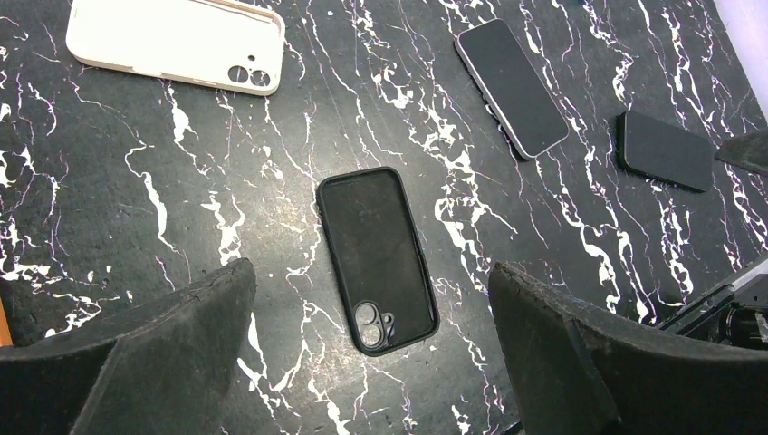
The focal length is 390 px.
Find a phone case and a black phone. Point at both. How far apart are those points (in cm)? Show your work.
Phone case: at (411, 307), depth ≈ 33.8 cm
Black phone: at (665, 153), depth ≈ 46.0 cm
Gap across the image ≈ 34.9 cm
Depth gap = 46.0 − 33.8 = 12.2 cm
Straight-line distance = √(gap across the image² + depth gap²) = √(34.9² + 12.2²) = 37.0 cm
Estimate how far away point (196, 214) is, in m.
0.297
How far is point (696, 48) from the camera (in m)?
0.519
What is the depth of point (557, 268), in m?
0.394
